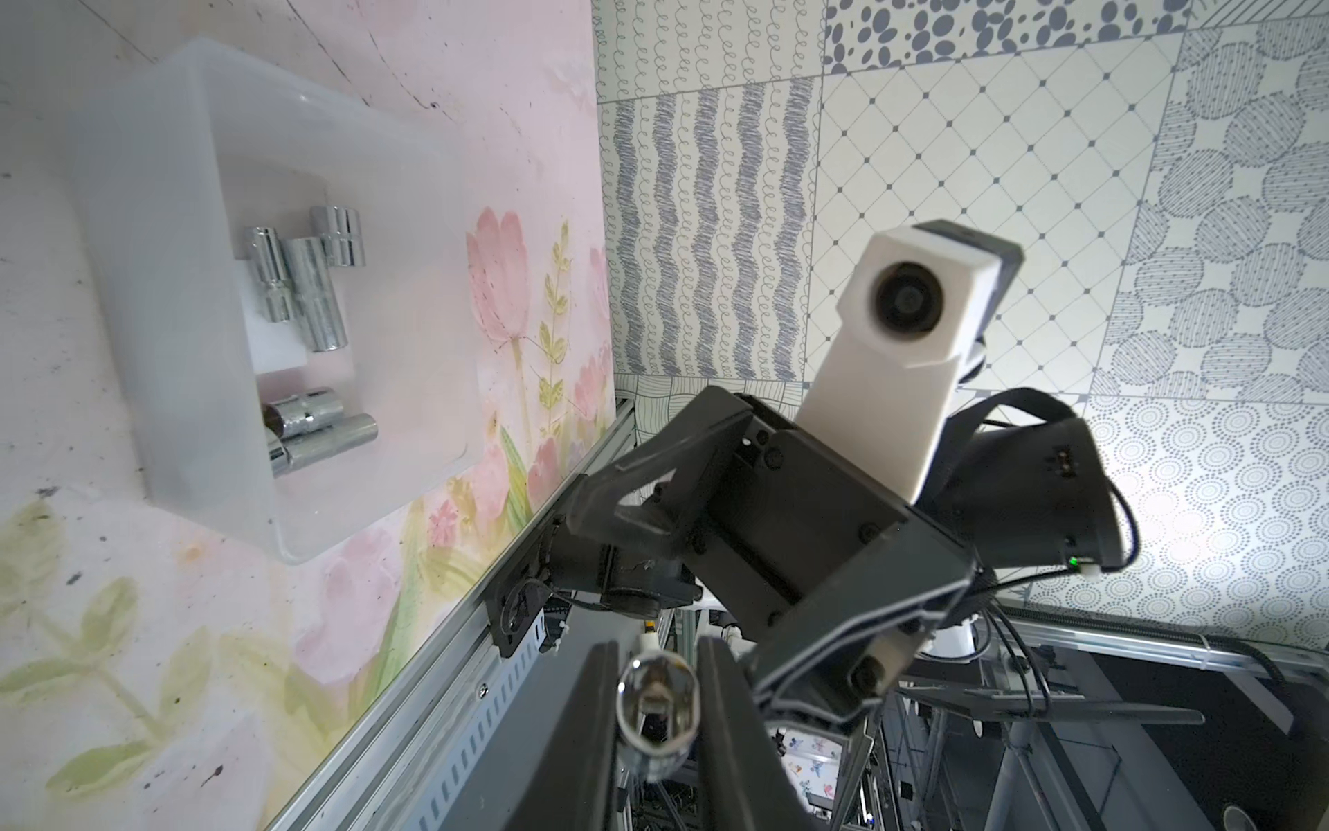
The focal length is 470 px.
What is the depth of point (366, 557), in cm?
26.8
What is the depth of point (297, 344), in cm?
22.1
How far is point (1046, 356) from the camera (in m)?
0.58
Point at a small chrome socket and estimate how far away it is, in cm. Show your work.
Location: (656, 704)
Edges: (657, 650), (657, 781)
Size in pixels = 781 - 650 = 131 px
Physical size ~ 2.2 cm
Depth = focal length * physical size / size in pixels = 470 * 2.2 / 131 = 7.9 cm
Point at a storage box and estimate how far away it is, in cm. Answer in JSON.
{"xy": [107, 179], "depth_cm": 14.6}
